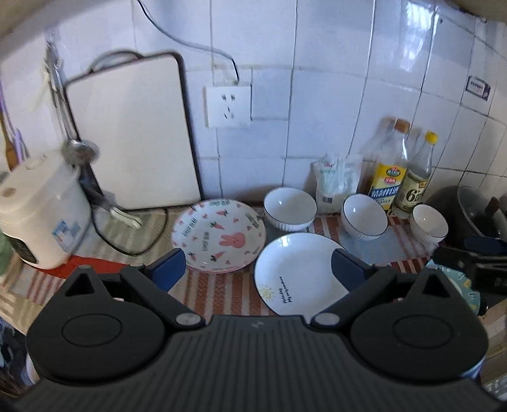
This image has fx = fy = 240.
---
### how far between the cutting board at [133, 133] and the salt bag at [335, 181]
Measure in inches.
18.3 inches.

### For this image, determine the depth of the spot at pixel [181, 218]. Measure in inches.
20.2 inches.

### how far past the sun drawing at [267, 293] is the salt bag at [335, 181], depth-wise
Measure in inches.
5.4 inches.

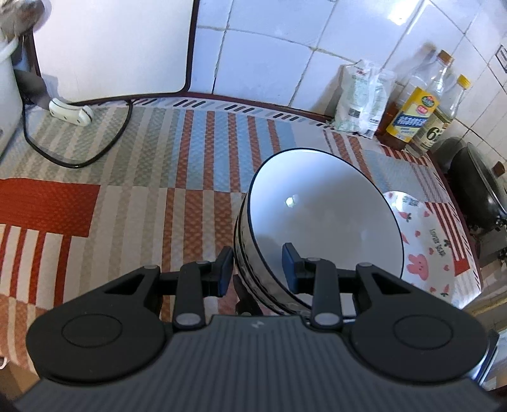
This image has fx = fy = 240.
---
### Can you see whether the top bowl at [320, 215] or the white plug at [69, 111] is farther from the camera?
The white plug.

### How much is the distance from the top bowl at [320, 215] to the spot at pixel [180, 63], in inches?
11.9 inches.

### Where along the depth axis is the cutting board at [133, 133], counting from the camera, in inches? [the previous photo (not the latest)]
17.5 inches.

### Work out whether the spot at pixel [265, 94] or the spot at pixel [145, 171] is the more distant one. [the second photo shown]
The spot at pixel [265, 94].

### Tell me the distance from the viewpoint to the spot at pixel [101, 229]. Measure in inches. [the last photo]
8.6 inches.

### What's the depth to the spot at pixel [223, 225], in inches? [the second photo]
10.4 inches.

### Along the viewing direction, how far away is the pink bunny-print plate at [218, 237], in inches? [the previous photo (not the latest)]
20.0 inches.

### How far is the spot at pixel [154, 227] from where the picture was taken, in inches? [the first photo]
20.8 inches.

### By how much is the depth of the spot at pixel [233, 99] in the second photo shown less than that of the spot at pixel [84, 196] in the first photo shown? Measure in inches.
4.1 inches.

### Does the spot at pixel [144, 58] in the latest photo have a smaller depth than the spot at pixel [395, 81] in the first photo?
Yes.

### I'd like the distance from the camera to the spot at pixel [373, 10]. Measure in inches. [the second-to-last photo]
12.3 inches.

